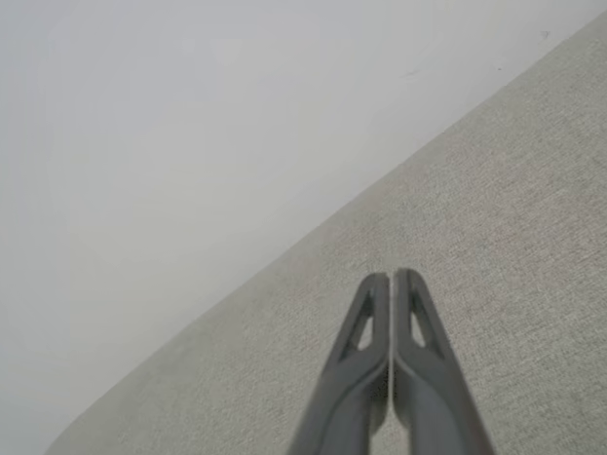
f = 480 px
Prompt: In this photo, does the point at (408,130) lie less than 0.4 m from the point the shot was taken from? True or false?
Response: false

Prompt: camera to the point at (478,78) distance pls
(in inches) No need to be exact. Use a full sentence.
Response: The camera is separated from the point at (478,78) by 22 in.

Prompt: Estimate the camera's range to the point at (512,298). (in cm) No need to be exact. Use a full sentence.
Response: The distance from the camera to the point at (512,298) is 22 cm.

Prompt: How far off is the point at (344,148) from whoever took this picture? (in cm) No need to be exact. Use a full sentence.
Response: Measured from the camera, the point at (344,148) is 63 cm away.

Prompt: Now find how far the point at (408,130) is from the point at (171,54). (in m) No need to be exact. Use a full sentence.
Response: A straight line from the point at (171,54) to the point at (408,130) would be 0.30 m long.

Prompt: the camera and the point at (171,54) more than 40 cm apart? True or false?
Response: true

